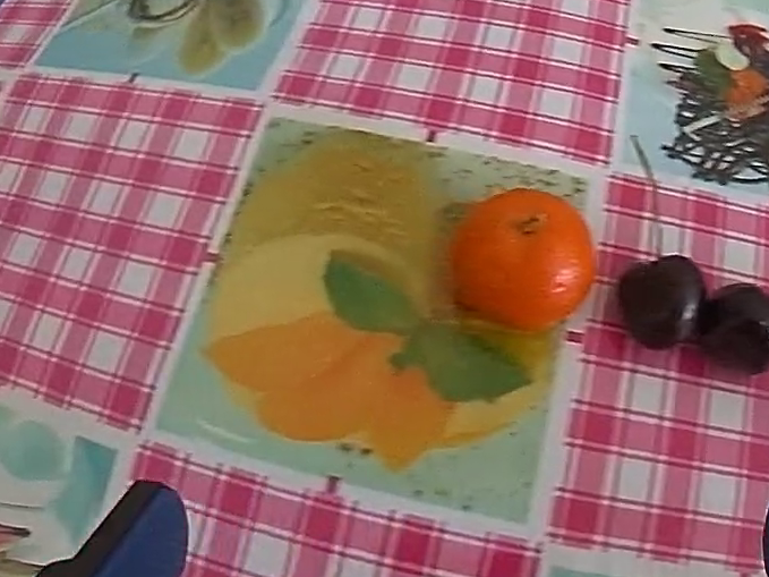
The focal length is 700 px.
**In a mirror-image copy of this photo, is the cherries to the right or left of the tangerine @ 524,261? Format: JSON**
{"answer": "left"}

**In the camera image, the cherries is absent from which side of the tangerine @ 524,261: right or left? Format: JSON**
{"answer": "left"}

